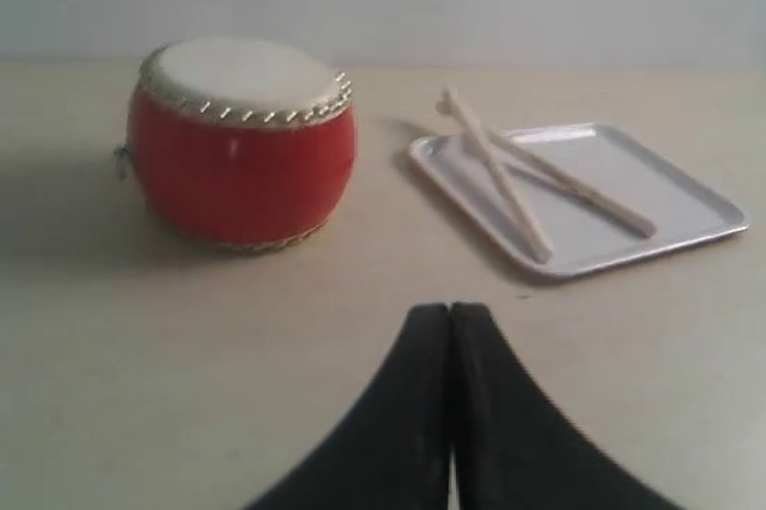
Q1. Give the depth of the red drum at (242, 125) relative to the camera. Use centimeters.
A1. 37.6 cm

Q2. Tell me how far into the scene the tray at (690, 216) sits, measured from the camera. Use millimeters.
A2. 593 mm

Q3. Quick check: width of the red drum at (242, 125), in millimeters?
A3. 133 mm

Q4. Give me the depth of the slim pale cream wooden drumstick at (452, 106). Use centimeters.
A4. 62.9 cm

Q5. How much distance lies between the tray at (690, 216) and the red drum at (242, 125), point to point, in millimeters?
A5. 395 mm

